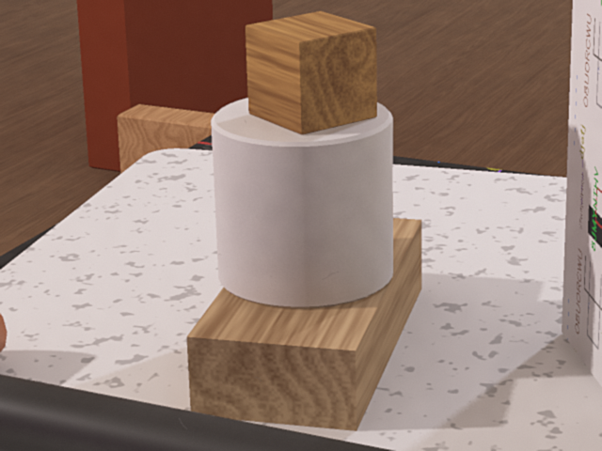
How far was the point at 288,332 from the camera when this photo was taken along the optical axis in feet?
1.801

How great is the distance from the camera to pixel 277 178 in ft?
1.804

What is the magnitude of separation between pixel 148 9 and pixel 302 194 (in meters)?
2.395

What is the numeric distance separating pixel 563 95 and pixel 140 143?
1.099m

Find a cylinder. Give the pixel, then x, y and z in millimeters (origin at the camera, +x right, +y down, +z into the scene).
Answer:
[303,209], at (1, -5, 553)

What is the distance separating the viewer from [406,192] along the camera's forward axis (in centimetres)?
76.3

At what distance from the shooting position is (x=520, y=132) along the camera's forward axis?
311.8cm

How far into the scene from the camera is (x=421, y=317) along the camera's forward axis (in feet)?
2.066

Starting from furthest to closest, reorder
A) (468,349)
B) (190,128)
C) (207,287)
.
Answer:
(190,128) > (207,287) > (468,349)

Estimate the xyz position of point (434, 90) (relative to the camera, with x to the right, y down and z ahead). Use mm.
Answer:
(274, -278, 3395)

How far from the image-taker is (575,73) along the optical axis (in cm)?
57.1

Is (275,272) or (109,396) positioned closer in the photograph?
(109,396)

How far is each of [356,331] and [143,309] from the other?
4.88 inches

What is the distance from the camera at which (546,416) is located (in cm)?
55.1

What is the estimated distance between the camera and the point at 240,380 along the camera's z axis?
1.798ft

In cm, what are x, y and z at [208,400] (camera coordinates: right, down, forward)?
(-3.1, 5.9, 55.4)

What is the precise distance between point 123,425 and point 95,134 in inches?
97.38
